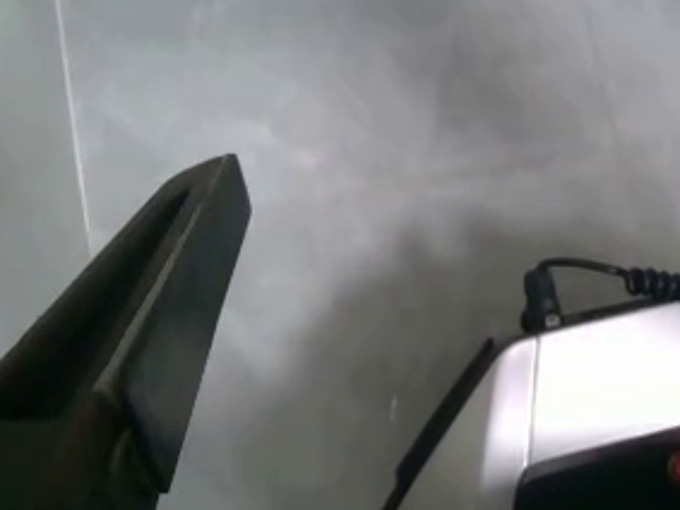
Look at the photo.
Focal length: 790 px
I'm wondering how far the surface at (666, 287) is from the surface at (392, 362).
approx 32.0 centimetres
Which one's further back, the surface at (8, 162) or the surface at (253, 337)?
I think the surface at (253, 337).
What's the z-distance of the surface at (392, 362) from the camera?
Somewhere near 79.9 centimetres.
